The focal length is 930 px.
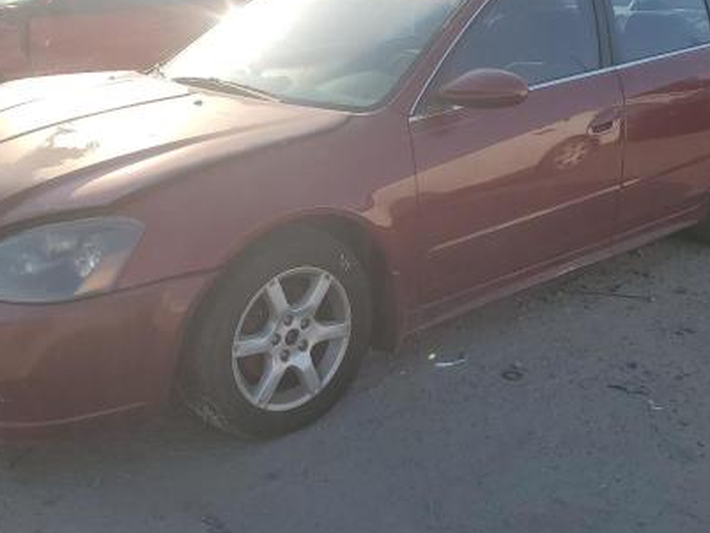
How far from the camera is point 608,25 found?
4143mm

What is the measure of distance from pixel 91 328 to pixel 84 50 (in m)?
4.18

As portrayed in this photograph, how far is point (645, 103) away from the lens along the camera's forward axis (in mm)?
4190

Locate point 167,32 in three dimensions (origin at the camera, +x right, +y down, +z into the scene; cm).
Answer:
(-136, -169, 665)

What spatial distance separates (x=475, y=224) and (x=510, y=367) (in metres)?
0.61

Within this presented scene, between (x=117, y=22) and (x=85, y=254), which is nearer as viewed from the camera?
(x=85, y=254)

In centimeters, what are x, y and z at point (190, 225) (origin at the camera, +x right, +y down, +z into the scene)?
(-50, -12, 280)

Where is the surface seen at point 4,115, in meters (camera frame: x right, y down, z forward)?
(-1.33, -0.57, 3.50)

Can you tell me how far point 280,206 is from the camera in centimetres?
295

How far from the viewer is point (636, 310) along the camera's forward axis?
14.2 feet

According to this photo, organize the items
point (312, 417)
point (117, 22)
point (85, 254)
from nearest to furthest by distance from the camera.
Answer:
point (85, 254) → point (312, 417) → point (117, 22)

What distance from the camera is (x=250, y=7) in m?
4.34

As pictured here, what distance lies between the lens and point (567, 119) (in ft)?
12.6

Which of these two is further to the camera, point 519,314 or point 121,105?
point 519,314

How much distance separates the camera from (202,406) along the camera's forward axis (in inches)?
118

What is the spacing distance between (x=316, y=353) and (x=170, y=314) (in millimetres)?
678

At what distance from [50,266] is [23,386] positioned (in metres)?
0.35

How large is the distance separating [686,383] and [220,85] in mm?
2179

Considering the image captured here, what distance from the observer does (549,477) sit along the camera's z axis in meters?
3.03

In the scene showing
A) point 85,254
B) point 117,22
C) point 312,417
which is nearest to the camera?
point 85,254

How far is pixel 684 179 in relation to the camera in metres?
4.56

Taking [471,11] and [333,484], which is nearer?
[333,484]

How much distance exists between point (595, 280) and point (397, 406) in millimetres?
1685
